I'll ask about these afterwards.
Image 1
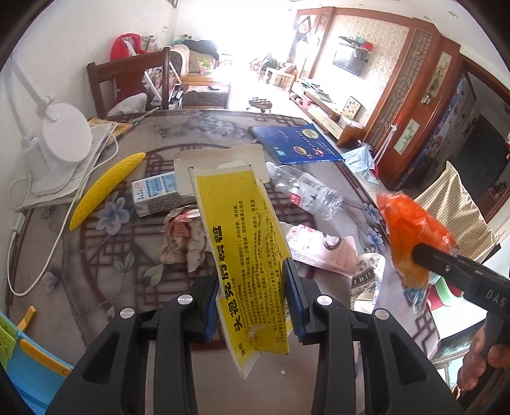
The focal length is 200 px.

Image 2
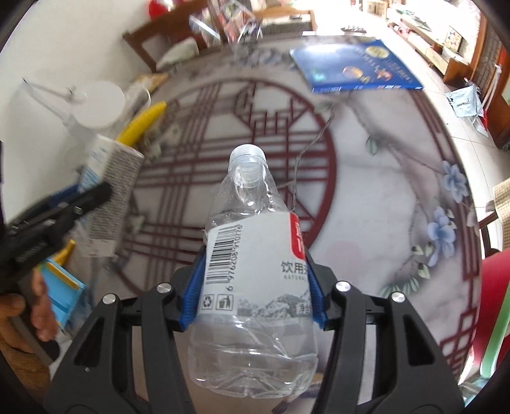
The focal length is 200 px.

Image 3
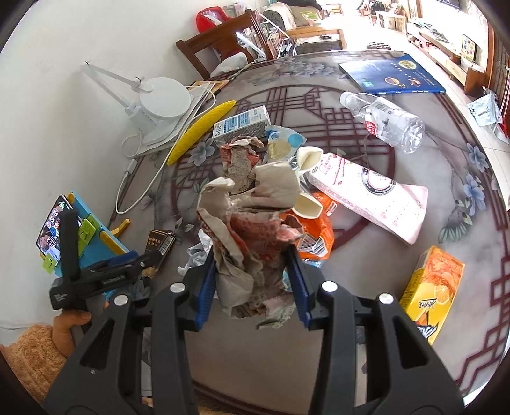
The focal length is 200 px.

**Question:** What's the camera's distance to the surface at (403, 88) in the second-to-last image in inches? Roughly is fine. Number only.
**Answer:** 10

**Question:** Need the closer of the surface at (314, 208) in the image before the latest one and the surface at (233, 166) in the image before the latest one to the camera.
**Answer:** surface at (233, 166) in the image before the latest one

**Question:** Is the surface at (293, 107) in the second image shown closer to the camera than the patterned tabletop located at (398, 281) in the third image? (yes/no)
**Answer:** No

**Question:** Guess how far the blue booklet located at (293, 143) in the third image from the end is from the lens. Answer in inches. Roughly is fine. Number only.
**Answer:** 21

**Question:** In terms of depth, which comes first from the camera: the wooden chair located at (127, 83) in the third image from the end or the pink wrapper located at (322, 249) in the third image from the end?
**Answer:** pink wrapper

